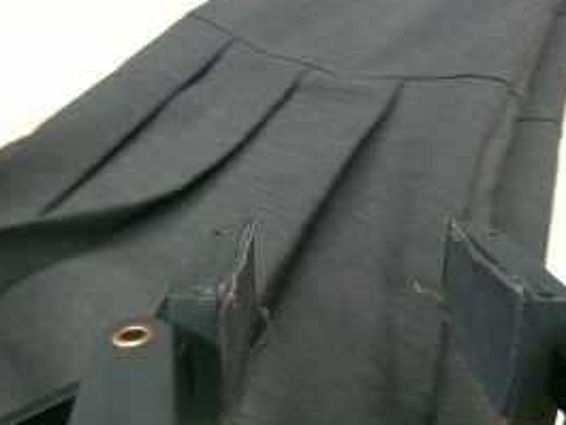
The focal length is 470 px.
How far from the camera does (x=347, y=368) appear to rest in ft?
0.49

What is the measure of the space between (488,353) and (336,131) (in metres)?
0.14

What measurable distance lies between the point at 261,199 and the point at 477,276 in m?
0.12

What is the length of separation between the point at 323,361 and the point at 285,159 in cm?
8.8

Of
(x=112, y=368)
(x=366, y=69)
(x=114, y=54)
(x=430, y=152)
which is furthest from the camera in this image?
(x=114, y=54)

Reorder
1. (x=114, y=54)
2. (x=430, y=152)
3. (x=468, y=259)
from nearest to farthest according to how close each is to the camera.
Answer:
(x=468, y=259), (x=430, y=152), (x=114, y=54)

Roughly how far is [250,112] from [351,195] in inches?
2.76

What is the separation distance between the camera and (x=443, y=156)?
0.18m

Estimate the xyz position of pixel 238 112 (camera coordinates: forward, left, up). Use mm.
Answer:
(226, 21, 48)

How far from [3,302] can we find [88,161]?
0.248 ft

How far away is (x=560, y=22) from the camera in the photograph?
248mm

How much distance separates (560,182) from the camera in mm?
192

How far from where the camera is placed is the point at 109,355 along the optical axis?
6.4cm

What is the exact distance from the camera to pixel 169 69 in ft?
0.81

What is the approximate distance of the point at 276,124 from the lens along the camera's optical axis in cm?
21.7

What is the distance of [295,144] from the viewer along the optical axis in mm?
206

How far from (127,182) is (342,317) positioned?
0.12 metres

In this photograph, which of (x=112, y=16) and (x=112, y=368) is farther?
(x=112, y=16)

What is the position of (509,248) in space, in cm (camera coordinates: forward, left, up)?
(8.3, -4.2, -0.7)

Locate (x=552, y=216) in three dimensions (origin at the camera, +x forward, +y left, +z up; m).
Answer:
(0.182, -0.110, -0.002)

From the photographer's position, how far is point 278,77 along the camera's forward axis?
23.3cm

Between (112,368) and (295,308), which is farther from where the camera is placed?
(295,308)

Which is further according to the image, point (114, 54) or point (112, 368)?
point (114, 54)
